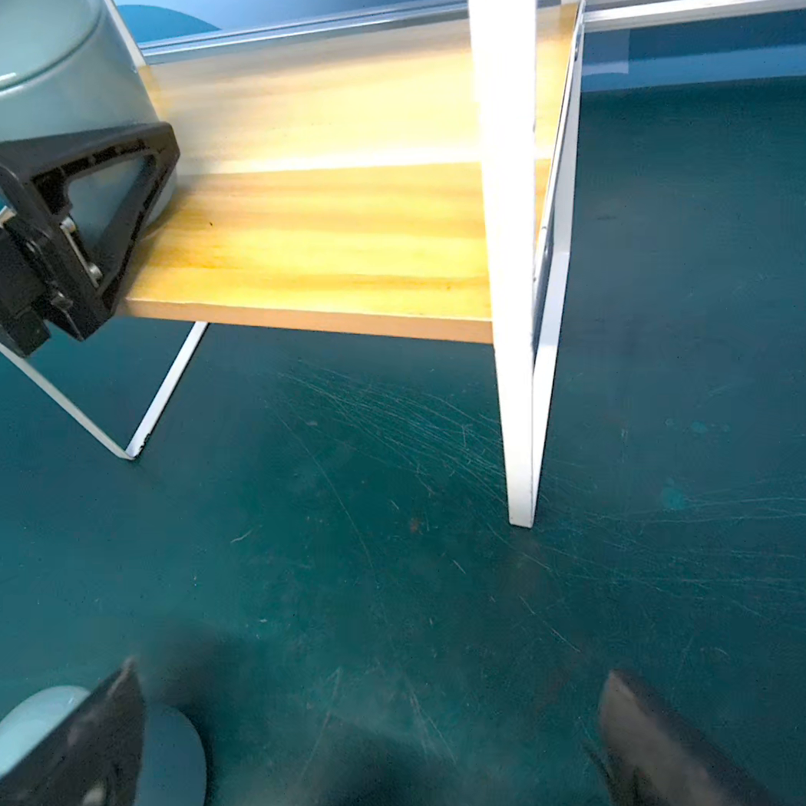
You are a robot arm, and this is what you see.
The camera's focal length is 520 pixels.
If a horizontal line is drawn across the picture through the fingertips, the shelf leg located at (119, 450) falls above it.
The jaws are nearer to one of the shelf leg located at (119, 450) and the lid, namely the lid.
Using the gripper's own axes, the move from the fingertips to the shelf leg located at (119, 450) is 7.4 inches left, 4.2 inches down and 11.0 inches forward.
